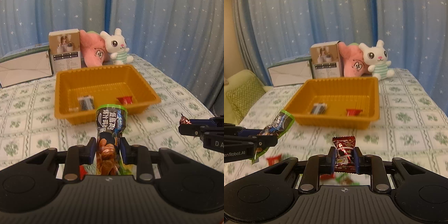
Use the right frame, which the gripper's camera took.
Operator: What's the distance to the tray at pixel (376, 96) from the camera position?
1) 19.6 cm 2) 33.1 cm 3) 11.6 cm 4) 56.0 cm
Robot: 2)
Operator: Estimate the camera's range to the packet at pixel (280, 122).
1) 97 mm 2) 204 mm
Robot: 2)
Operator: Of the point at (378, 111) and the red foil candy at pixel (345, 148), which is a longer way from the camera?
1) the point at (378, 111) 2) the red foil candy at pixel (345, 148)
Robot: 1)
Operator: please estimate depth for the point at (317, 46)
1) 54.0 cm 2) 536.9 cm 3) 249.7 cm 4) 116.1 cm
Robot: 1)
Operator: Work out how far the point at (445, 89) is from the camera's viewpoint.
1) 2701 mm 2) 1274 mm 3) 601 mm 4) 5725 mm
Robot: 3)
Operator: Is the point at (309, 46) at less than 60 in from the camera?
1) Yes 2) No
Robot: 1)
